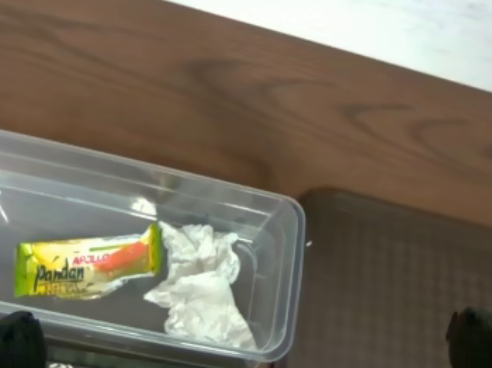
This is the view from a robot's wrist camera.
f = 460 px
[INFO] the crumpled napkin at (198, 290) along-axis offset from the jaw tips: 243 millimetres
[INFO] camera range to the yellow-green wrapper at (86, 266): 416 millimetres
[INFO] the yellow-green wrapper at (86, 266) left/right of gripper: left
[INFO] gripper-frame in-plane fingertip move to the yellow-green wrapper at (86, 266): left: 143 millimetres, down: 188 millimetres
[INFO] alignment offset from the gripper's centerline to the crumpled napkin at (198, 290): left: 38 millimetres, down: 197 millimetres
